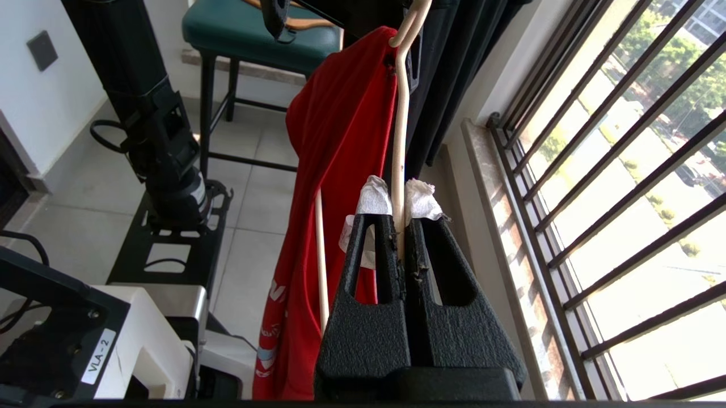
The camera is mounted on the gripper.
Q: How far away does the green stool at (x=255, y=34) sit from the point where this was shot, in cm?
A: approx. 99.6 cm
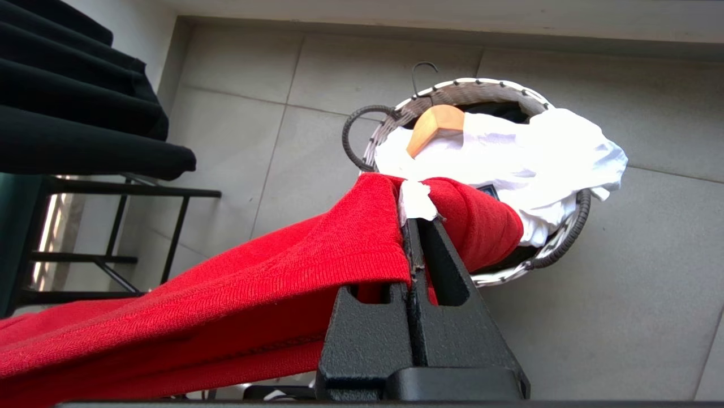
Q: How far away does the white garment at (x=525, y=152) sit from the point where this was shot, in cm?
A: approx. 56.3 cm
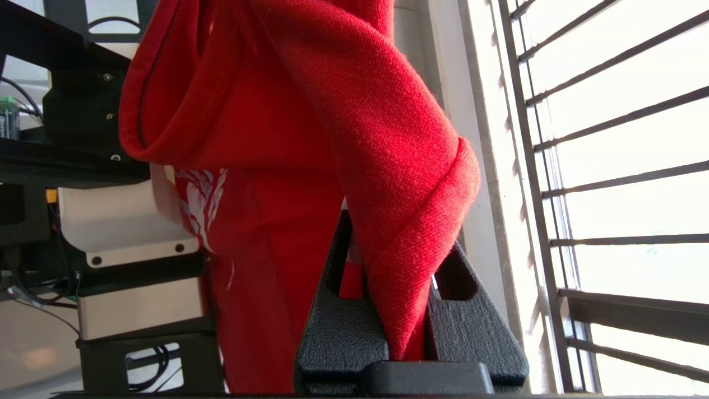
Q: How far away does the point at (x=104, y=68) sit from the point where this was shot, in cm?
A: approx. 25.6 cm
